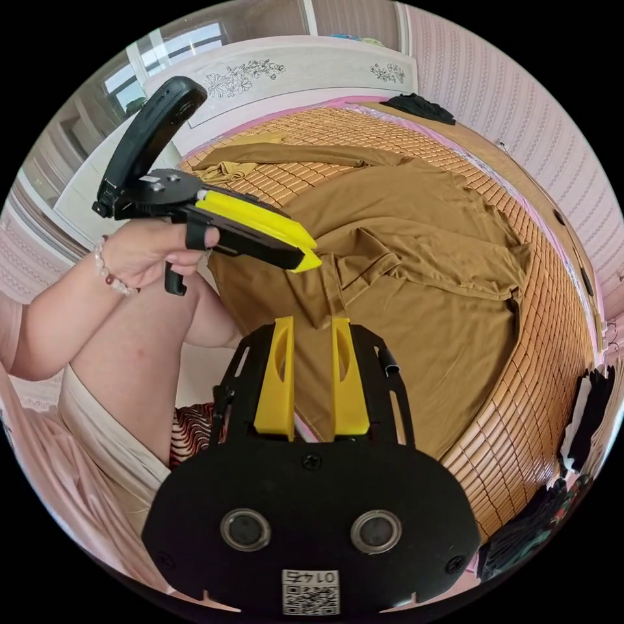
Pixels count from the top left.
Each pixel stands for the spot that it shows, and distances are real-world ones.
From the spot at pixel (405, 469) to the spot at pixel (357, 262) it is 0.246 m.
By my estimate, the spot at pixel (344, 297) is 0.242 m from the camera.
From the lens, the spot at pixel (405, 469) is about 0.039 m away.
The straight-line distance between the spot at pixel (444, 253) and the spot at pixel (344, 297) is 0.200 m.
